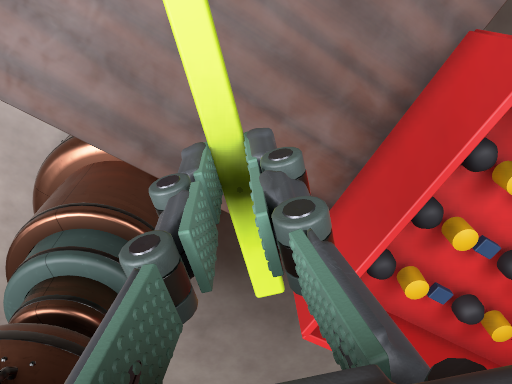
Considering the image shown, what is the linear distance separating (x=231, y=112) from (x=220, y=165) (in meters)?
0.03

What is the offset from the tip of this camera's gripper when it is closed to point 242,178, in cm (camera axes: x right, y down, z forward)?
(0.3, -0.1, 1.4)

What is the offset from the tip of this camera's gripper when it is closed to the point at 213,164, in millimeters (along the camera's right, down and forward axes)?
(-9, -7, 11)

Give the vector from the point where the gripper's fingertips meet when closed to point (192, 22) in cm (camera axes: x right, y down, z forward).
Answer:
(-1.4, -5.8, -1.7)

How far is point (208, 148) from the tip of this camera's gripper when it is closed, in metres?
0.02

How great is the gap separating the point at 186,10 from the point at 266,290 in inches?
5.46

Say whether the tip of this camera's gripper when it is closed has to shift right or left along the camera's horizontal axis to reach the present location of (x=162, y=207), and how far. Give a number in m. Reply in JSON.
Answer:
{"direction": "left", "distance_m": 0.024}

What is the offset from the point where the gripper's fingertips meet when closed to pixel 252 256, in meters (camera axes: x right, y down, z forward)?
(0.008, 0.038, 0.034)

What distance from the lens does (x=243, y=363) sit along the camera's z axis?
1.72 metres

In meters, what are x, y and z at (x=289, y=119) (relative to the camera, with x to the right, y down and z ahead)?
(0.039, -0.085, 0.477)

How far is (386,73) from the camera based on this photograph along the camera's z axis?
1.504 feet

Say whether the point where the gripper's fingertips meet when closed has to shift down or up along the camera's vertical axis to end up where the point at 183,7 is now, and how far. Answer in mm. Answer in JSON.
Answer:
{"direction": "up", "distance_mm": 63}

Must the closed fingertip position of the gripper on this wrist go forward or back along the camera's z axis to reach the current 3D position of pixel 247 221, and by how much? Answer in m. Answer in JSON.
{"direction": "forward", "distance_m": 0.024}

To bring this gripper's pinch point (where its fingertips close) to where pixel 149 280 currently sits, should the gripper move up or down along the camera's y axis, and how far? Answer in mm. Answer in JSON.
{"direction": "down", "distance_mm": 28}

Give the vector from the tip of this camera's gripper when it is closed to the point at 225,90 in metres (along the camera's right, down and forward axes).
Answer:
(-0.003, -0.036, -0.005)

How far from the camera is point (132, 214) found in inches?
34.30

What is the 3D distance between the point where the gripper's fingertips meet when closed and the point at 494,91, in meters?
0.30

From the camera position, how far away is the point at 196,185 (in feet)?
0.47

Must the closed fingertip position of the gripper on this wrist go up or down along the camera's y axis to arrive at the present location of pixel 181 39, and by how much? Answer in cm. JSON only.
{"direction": "up", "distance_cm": 5.3}
